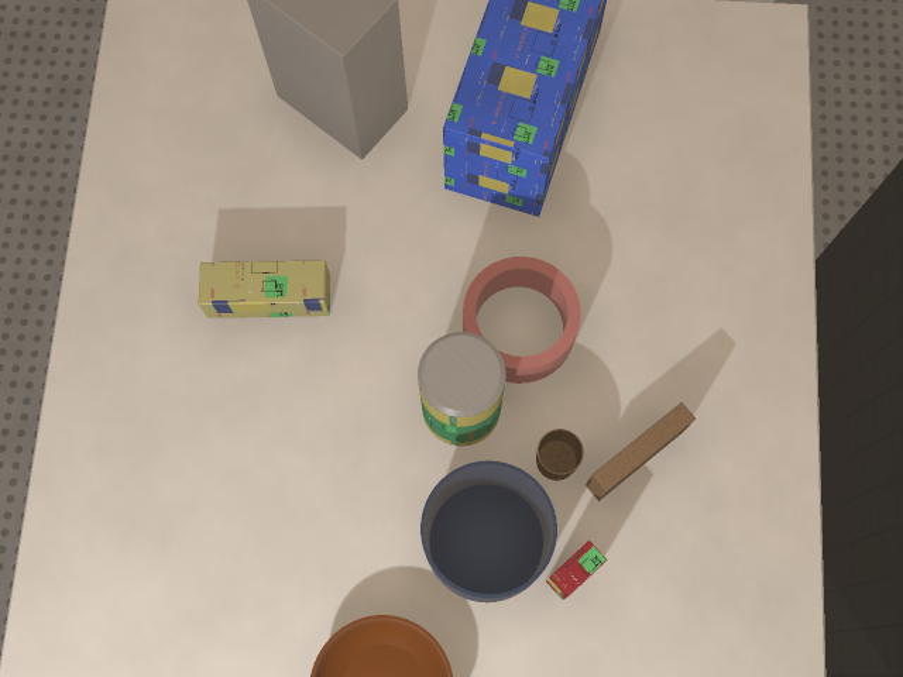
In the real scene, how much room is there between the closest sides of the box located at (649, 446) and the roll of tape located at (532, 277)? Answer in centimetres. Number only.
9
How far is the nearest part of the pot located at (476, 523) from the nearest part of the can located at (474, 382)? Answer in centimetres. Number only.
3
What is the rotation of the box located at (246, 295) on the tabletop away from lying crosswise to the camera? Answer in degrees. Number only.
1
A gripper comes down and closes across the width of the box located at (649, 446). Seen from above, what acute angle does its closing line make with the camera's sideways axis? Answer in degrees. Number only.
53
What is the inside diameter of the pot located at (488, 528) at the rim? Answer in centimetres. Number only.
10
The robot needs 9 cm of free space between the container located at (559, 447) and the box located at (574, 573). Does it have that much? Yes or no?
no
